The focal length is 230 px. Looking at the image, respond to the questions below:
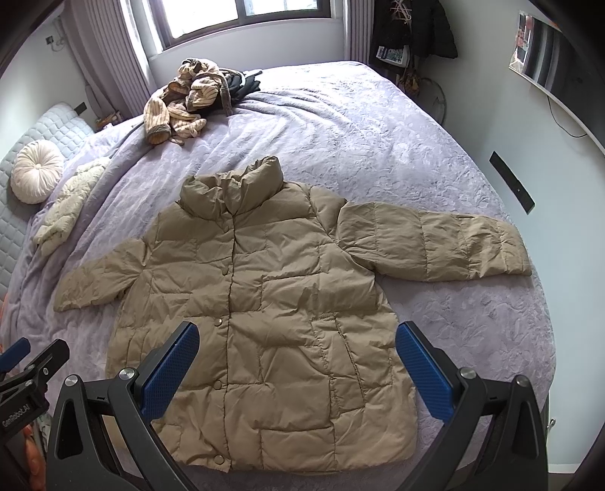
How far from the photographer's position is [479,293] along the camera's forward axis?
32.1 cm

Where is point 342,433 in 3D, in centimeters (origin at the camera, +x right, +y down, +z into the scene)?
(5.8, 22.6, 22.9)

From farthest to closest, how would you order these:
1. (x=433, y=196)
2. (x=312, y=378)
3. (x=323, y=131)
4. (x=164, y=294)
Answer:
1. (x=323, y=131)
2. (x=433, y=196)
3. (x=164, y=294)
4. (x=312, y=378)

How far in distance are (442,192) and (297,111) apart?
21.45 inches

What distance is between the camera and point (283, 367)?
0.29 m

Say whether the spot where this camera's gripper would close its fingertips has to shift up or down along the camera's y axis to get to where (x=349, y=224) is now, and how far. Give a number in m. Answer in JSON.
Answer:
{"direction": "up", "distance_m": 0.093}

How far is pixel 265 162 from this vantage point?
1.551 feet

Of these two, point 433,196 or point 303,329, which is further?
point 433,196

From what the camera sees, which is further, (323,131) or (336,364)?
(323,131)

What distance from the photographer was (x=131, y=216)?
540mm

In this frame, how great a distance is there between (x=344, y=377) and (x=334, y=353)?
0.04m

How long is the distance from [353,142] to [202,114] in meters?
0.60

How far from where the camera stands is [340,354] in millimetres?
290

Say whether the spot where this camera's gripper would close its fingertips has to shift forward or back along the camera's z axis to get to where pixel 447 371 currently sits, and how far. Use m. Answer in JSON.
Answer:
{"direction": "back", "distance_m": 0.061}

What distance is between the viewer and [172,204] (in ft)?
1.50

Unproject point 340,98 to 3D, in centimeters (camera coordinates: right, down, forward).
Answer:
(16.9, -61.3, 73.4)

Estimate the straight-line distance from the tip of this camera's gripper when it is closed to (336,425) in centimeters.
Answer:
21.4

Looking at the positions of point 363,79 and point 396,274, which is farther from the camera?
point 363,79

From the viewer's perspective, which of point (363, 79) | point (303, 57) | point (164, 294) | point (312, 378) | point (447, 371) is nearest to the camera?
point (447, 371)

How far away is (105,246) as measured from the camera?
1.640ft

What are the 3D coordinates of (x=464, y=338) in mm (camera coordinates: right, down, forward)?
(273, 134, 290)

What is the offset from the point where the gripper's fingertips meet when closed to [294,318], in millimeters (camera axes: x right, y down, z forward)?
(-4, 53, 200)

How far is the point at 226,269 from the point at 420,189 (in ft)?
1.46

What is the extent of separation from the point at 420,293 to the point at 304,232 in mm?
229

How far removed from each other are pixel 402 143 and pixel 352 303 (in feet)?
1.63

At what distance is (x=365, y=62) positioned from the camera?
1.19 metres

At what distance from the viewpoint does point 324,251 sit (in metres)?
0.39
